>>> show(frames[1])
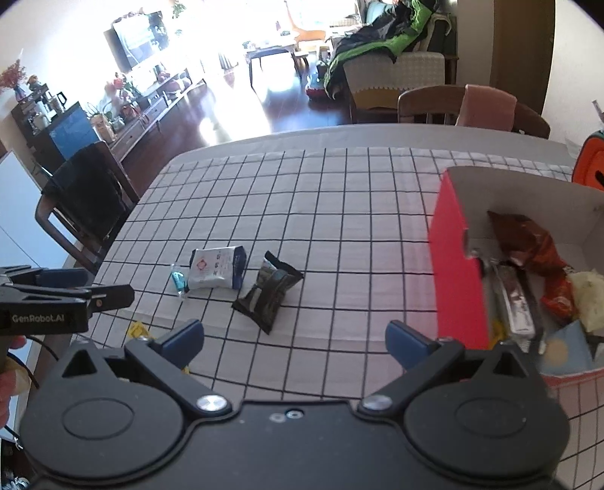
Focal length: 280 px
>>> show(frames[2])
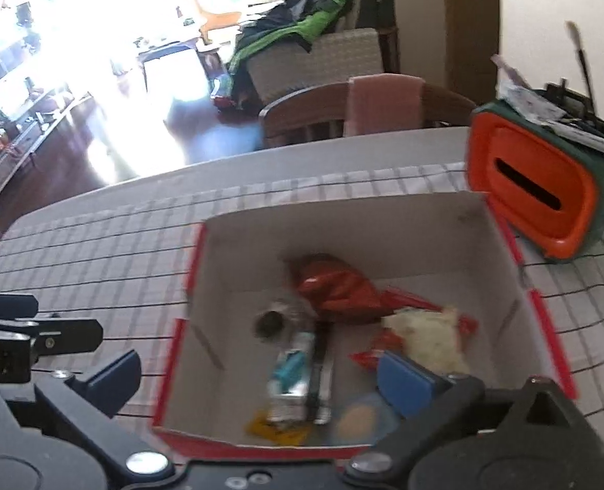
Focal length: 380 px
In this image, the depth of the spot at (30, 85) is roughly 2.85 m.
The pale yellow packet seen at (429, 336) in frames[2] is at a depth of 0.27 m.
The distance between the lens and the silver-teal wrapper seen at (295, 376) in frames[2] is 0.30 m.
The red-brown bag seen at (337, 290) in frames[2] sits 0.33 m from the camera.
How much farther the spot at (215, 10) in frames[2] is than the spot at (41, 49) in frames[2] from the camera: 0.88 m.
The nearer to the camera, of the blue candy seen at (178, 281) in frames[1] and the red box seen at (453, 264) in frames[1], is the red box.
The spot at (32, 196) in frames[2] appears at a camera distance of 2.41 m.
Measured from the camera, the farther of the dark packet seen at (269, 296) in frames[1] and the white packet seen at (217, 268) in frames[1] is the white packet.
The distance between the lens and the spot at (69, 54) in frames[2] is 3.37 m.
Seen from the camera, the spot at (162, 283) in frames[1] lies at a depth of 0.36 m.
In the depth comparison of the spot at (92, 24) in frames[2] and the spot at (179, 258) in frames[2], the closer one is the spot at (179, 258) in frames[2].
